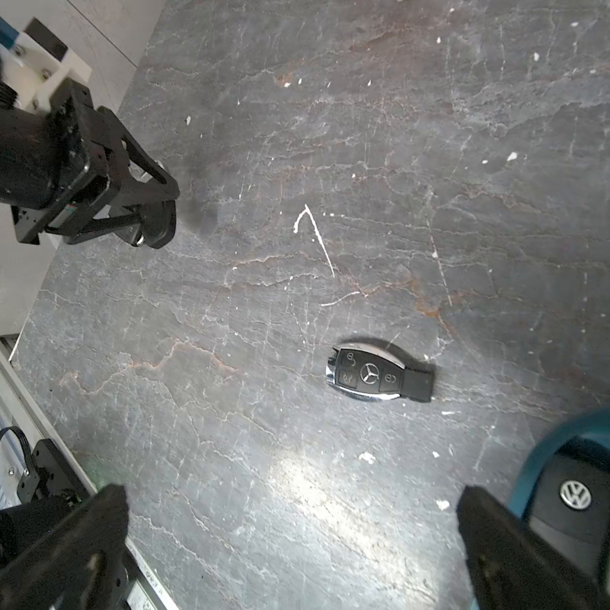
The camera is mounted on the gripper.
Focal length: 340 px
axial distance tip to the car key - 129 millimetres
